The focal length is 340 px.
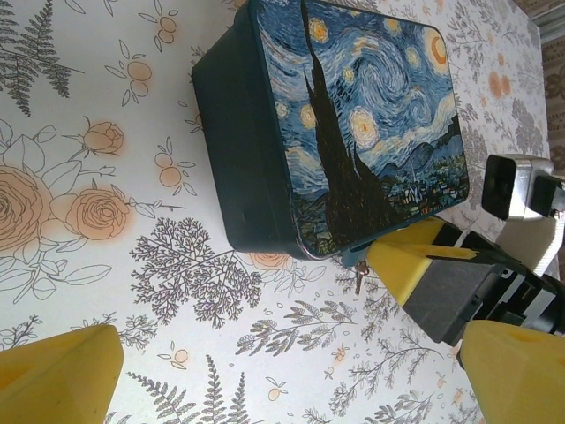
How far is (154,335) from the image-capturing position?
186 mm

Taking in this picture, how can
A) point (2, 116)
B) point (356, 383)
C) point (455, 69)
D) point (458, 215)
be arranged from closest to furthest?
1. point (2, 116)
2. point (356, 383)
3. point (458, 215)
4. point (455, 69)

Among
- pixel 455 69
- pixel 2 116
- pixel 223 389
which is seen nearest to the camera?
pixel 2 116

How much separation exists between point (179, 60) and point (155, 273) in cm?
12.7

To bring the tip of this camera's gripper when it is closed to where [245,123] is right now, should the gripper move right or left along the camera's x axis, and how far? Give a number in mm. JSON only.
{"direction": "left", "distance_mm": 22}

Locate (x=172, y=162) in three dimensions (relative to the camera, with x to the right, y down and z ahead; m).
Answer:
(-0.066, -0.029, 0.200)

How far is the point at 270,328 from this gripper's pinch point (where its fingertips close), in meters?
0.144

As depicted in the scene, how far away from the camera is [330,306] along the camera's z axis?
264 millimetres

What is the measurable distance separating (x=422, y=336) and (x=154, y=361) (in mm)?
255

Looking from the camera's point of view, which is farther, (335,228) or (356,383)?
(356,383)

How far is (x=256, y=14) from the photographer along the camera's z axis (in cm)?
15.2

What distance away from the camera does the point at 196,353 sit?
7.83 inches

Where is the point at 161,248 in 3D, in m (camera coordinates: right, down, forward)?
(-0.069, 0.020, 0.192)

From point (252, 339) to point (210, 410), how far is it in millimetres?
46

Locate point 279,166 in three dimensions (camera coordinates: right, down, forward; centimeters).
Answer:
(-0.3, -2.1, 15.6)

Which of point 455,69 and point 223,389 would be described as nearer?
point 223,389

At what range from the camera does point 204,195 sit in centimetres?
21.0

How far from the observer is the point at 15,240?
0.504ft

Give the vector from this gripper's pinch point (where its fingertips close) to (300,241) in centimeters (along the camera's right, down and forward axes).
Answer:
(0.5, -2.1, 6.3)

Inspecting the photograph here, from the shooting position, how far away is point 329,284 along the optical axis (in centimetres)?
26.5

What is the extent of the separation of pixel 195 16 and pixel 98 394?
214mm

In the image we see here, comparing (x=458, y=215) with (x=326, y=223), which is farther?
(x=458, y=215)

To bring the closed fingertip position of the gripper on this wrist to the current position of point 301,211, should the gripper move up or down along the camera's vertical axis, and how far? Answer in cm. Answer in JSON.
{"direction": "up", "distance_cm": 3.5}

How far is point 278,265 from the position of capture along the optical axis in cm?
23.9

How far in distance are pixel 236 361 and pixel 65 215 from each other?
0.128 m

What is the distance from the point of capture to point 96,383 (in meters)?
0.083

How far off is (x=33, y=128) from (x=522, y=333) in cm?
20.5
